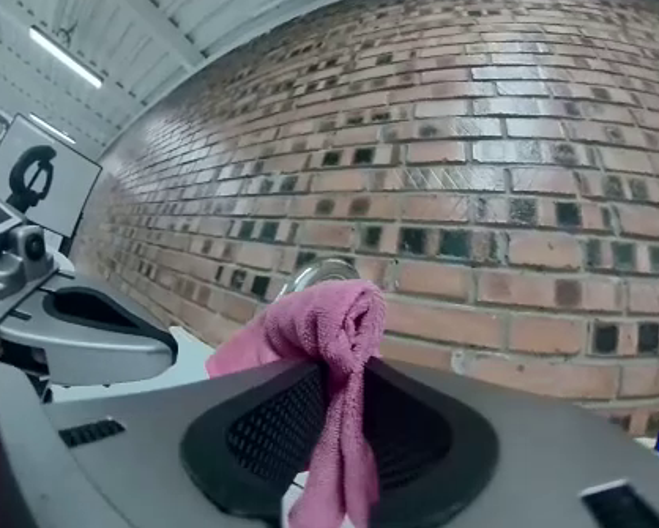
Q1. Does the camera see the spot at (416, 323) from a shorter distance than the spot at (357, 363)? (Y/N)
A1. N

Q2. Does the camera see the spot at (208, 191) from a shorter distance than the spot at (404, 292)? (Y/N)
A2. N

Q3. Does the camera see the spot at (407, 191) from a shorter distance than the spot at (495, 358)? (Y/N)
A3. N

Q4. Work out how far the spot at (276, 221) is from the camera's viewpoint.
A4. 52.4 cm

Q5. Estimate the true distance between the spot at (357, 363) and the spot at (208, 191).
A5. 76.9 cm

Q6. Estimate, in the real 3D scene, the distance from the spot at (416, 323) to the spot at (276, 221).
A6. 36.1 cm

